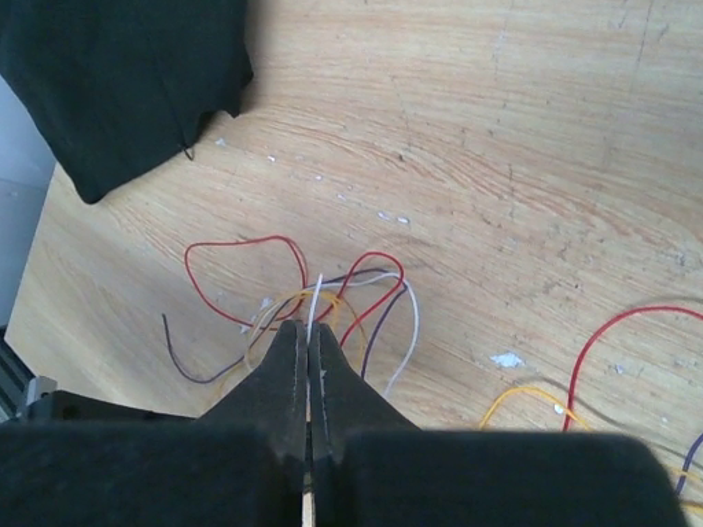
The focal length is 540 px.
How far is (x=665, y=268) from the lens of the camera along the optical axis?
0.26 meters

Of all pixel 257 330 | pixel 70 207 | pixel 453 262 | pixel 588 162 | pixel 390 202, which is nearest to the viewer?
pixel 588 162

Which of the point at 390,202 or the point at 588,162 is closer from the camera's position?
the point at 588,162

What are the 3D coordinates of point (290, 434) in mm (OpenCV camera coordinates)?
(-8, 23, 71)

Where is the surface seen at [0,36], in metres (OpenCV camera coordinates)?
(-0.326, -0.212, 0.483)

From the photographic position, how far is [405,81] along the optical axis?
14.07 inches

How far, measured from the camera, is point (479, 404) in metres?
0.30

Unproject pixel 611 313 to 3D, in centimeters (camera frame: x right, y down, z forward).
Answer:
(12.7, 2.5, 27.0)

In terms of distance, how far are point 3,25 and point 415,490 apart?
23.35 inches

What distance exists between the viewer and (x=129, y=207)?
0.53m

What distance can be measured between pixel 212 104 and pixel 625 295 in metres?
0.33

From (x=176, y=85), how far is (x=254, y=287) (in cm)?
19.3

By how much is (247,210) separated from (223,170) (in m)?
0.05

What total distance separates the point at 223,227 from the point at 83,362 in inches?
9.30

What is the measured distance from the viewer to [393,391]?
332 millimetres

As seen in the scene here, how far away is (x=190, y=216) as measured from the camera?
46.8 cm

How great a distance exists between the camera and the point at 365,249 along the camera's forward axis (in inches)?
14.09

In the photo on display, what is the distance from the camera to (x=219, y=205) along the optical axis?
0.45 metres

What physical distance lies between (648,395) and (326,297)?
0.20 m

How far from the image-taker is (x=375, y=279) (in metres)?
0.35

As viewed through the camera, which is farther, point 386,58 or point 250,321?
point 250,321

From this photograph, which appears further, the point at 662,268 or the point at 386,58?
the point at 386,58

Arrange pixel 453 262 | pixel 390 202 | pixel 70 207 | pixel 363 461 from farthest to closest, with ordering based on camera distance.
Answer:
pixel 70 207 → pixel 390 202 → pixel 453 262 → pixel 363 461
